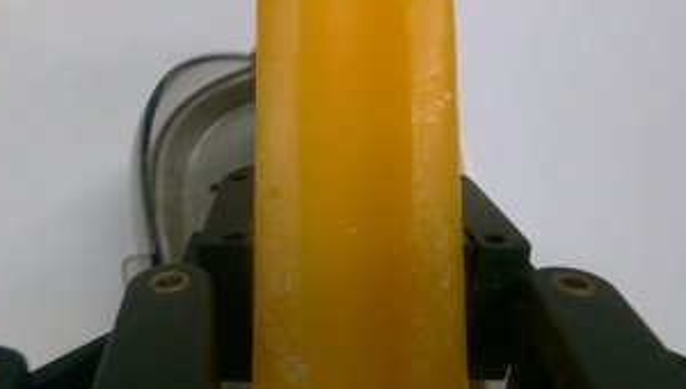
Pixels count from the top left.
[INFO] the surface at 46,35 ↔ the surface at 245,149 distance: 9.1 centimetres
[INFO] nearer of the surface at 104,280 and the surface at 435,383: The surface at 435,383
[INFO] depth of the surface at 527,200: 20.0 centimetres
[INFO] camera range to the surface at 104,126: 16.9 centimetres
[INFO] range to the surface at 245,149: 14.5 centimetres
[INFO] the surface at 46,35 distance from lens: 17.1 centimetres
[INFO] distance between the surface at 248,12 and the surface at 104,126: 7.0 centimetres
